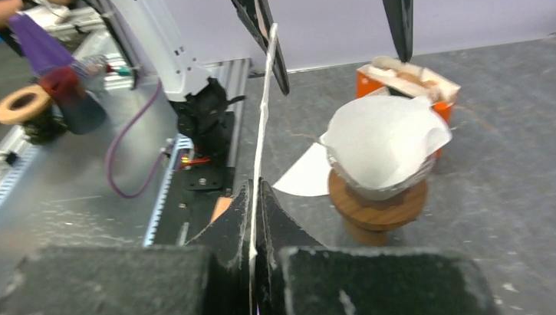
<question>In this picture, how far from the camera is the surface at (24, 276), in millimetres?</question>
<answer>Roughly 31 millimetres.</answer>
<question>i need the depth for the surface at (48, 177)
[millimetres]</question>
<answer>Maybe 643 millimetres.</answer>
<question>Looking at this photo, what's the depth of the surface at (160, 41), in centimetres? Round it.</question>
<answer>The camera is 44 centimetres from the surface at (160, 41).</answer>
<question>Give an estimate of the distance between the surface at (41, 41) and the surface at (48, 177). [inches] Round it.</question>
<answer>Best guess: 15 inches.</answer>
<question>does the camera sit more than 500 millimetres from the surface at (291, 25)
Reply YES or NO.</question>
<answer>YES</answer>
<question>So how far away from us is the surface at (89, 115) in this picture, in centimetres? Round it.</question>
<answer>It's 71 centimetres away.</answer>
